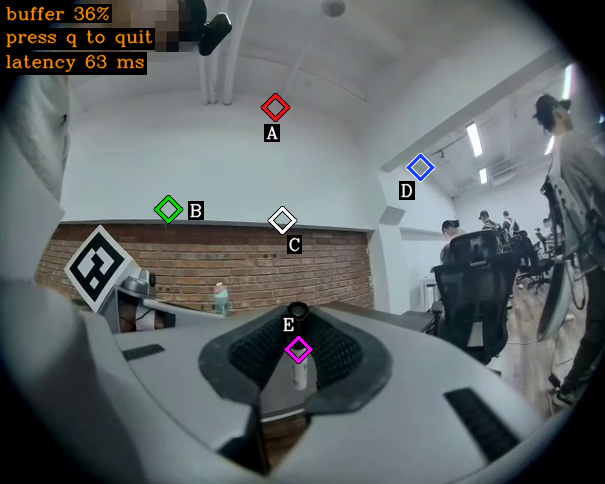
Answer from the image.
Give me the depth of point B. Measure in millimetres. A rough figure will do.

758mm.

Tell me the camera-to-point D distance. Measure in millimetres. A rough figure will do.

2594mm.

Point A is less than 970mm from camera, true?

No.

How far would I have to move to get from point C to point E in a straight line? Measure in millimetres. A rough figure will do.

993mm.

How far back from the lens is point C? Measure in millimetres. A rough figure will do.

1062mm.

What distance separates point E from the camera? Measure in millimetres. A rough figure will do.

105mm.

